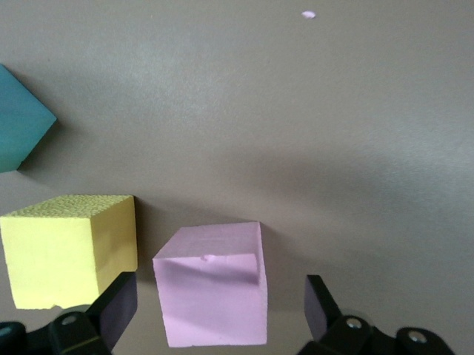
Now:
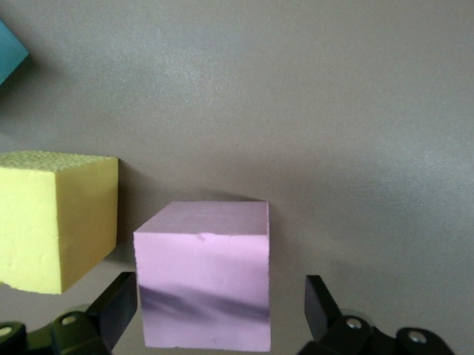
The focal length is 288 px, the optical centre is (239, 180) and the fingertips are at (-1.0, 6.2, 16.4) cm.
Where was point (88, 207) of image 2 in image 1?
[115, 240]
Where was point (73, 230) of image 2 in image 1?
[105, 259]
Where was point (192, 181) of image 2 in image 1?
[196, 209]
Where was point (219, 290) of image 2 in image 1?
[222, 299]
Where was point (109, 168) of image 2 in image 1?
[127, 206]
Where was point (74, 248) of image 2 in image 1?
[107, 273]
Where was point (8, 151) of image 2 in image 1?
[46, 198]
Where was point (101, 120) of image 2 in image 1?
[118, 166]
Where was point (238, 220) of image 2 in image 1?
[234, 241]
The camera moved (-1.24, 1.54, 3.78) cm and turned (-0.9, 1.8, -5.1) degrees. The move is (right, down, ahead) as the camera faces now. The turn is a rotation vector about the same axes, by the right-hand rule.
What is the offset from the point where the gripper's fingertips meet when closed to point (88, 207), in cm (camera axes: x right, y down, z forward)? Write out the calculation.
In image 1: (115, 240)
Lens distortion: small
With the camera's turn undone = (115, 240) rotated by (0.9, -1.8, 5.1) degrees = (100, 224)
Parallax in y = 224 − 207 = 17 px
Pixels from centre = 224 − 180 = 44 px
Depth = (focal length × move down − pixels from centre × move ahead) ÷ parallax = (288 × 1.54 − 44 × 3.78) ÷ 17 = (443.52 − 166.32) ÷ 17 = 277.2 ÷ 17 = 16.3 cm
Right of the camera = (x − centre x) × depth ÷ focal length = (88 − 239) × 16.3 ÷ 288 = -8.5 cm
Down from the camera = (y − centre y) × depth ÷ focal length = (207 − 180) × 16.3 ÷ 288 = 1.5 cm
Offset = (right, down, depth) − fingertips = (-8.5, 1.5, 16.3) − (-1.0, 6.2, 16.4) = (-7.5, -4.7, -0.1) cm
Is that point where the fingertips would close? no
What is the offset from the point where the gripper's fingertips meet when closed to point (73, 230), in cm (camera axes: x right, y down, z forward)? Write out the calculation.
In image 1: (105, 259)
Lens distortion: small
With the camera's turn undone = (105, 259) rotated by (0.9, -1.8, 5.1) degrees = (88, 243)
Parallax in x = 88 − 73 = 15 px
Pixels from centre = 88 − 239 = -151 px
Depth = (focal length × move right − pixels from centre × move ahead) ÷ parallax = (288 × (-1.24) − (-151) × 3.78) ÷ 15 = (-357.12 − (-570.78)) ÷ 15 = 213.66 ÷ 15 = 14.2 cm
Right of the camera = (x − centre x) × depth ÷ focal length = (73 − 239) × 14.2 ÷ 288 = -8.2 cm
Down from the camera = (y − centre y) × depth ÷ focal length = (230 − 180) × 14.2 ÷ 288 = 2.5 cm
Offset = (right, down, depth) − fingertips = (-8.2, 2.5, 14.2) − (-1.0, 6.2, 16.4) = (-7.2, -3.7, -2.2) cm
Is that point where the fingertips would close? no
